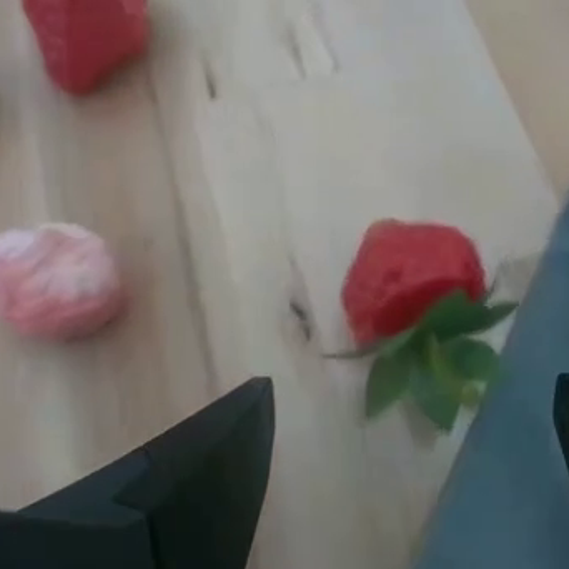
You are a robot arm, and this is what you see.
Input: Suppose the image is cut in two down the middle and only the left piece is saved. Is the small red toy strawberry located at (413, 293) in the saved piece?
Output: no
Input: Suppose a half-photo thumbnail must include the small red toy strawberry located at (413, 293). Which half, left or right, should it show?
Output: right
